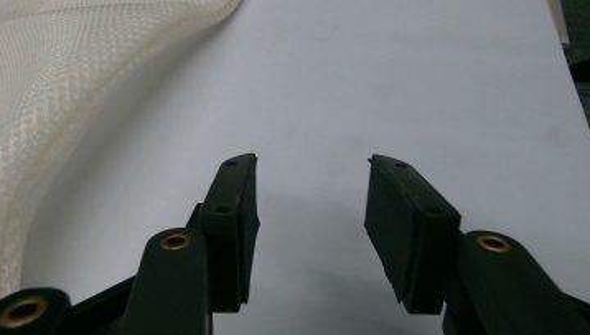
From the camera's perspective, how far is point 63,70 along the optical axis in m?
0.160

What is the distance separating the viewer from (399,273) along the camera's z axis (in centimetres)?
8.1

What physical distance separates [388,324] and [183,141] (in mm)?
125

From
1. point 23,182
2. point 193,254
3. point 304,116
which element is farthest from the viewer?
point 304,116

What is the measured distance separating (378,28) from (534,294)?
0.188 m

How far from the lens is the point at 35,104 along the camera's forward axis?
144 mm

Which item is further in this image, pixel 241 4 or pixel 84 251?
pixel 241 4

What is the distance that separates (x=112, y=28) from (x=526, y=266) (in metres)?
0.201

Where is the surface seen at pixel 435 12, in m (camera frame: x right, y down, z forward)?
(0.084, -0.093, 0.217)

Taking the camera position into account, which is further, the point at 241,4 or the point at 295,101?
the point at 241,4

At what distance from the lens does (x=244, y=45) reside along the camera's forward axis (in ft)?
0.731

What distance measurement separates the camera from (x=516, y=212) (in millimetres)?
136

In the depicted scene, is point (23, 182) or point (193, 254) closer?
point (193, 254)

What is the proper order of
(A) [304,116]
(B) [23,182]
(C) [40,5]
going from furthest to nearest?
(C) [40,5]
(A) [304,116]
(B) [23,182]

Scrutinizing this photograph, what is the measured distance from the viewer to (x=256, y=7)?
0.247m

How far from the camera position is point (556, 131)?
0.510 feet

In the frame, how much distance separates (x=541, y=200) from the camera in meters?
0.137

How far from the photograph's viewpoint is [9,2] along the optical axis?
30.7cm

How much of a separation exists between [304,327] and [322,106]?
106 millimetres

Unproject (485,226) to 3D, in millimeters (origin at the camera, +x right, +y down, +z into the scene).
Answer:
(70, 22, 134)

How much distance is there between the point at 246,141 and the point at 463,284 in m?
0.127

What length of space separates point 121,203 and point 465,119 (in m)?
0.162

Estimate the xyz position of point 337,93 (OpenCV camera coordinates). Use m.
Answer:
(0.022, -0.038, 0.187)
